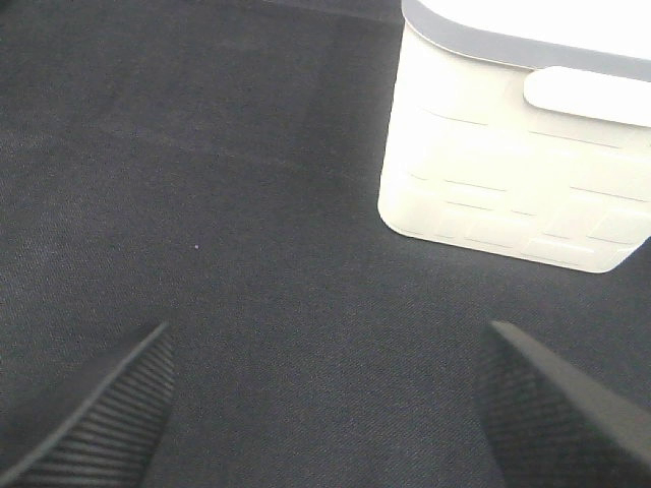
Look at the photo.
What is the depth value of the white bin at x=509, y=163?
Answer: 346mm
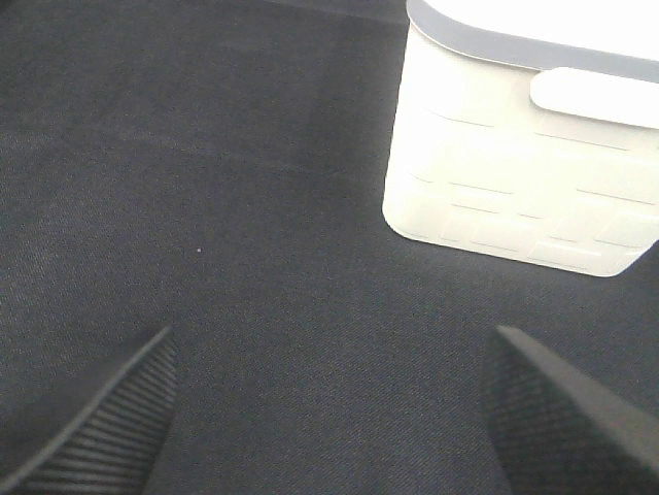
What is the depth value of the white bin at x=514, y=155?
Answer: 339mm
